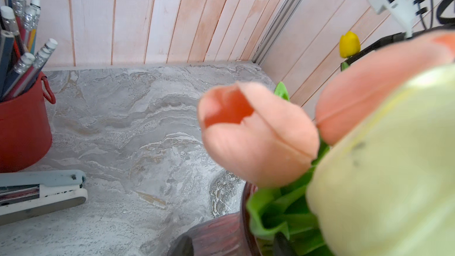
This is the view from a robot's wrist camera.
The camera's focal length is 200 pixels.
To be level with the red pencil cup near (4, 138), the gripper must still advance 11.9 centimetres.
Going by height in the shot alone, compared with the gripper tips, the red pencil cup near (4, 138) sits higher.
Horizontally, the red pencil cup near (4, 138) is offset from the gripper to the left.
